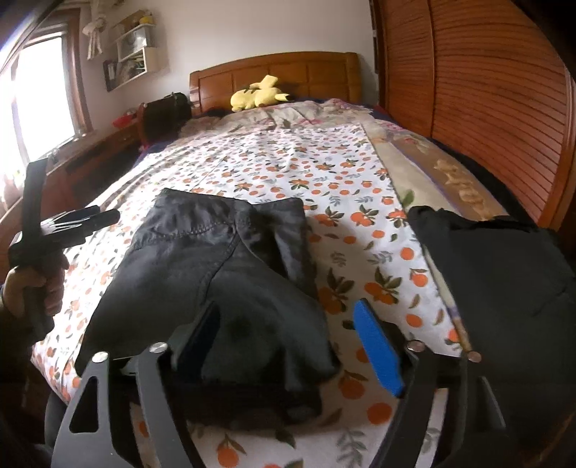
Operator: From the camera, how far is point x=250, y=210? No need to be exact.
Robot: roughly 12 in
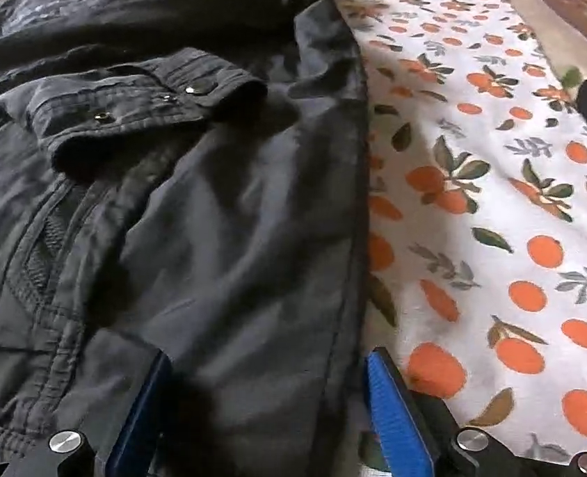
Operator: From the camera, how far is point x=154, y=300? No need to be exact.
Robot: roughly 5 in
